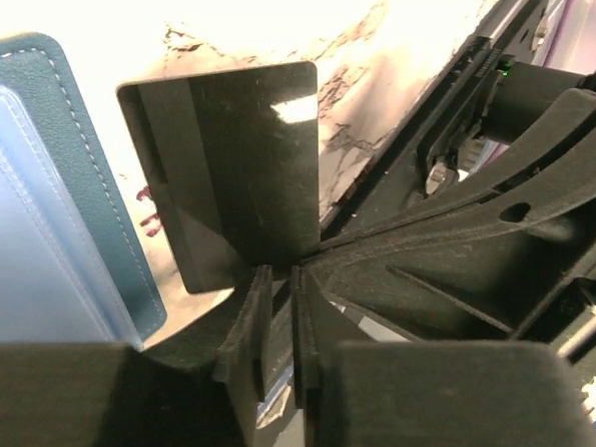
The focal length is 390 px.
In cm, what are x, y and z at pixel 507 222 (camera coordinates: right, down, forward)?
(6.7, 0.0, 12.4)

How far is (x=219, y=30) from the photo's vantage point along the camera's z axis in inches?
4.61

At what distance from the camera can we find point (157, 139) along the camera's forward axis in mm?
114

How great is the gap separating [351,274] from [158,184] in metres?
0.076

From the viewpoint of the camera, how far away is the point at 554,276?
0.129 metres

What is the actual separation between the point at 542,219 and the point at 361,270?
0.062m

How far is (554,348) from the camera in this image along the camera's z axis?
128mm

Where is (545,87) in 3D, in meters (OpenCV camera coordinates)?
(0.178, -0.097, 0.279)

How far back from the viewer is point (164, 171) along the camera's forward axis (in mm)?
120

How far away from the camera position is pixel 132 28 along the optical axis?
98 millimetres

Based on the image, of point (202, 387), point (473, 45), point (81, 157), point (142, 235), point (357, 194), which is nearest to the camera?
point (202, 387)

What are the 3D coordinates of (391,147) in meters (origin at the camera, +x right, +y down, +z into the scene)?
(0.064, -0.052, 0.268)

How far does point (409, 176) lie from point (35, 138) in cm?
24.7

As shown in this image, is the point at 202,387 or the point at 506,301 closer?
the point at 202,387

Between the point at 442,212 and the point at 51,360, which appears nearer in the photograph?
the point at 51,360

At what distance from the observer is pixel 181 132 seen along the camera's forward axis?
11.5cm

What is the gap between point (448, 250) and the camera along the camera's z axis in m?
0.139

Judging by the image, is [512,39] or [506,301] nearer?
[506,301]

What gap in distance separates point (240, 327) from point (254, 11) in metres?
0.097

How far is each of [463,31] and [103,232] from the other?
9.73 inches

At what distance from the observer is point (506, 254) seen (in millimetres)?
136

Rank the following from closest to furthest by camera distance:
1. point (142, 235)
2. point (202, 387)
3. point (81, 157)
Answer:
1. point (202, 387)
2. point (81, 157)
3. point (142, 235)

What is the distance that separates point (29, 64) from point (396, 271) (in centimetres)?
12.3
